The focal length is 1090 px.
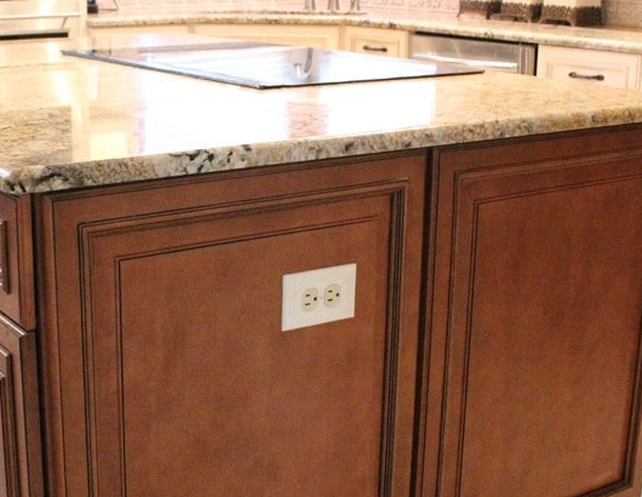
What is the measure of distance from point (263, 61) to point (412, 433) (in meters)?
1.05

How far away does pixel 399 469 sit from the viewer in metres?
1.79

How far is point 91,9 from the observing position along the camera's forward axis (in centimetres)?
471

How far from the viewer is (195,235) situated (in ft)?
4.81

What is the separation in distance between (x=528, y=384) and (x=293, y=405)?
0.50 m

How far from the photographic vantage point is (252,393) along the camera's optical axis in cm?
159

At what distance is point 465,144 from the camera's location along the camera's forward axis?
171 cm

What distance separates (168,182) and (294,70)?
0.93 m

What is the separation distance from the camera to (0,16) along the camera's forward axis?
423 centimetres

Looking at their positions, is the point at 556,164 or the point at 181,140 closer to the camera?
the point at 181,140

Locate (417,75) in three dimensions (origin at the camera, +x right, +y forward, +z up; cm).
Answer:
(20, 225, 36)

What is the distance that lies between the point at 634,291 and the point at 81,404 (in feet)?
3.60

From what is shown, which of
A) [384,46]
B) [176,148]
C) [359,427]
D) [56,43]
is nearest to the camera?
[176,148]

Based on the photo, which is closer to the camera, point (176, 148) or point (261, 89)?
point (176, 148)

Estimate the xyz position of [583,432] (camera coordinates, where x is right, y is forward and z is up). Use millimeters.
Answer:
(495, 2063, -346)

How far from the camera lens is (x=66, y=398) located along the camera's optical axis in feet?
4.65

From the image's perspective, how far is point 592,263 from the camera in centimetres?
195

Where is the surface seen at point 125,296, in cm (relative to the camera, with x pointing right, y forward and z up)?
(-26, 143, -6)

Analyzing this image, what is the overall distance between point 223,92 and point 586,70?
192 centimetres

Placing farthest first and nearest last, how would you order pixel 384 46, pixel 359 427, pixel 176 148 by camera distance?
pixel 384 46 → pixel 359 427 → pixel 176 148

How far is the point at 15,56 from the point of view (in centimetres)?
259

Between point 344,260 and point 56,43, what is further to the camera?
point 56,43

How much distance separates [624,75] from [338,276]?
2131 mm
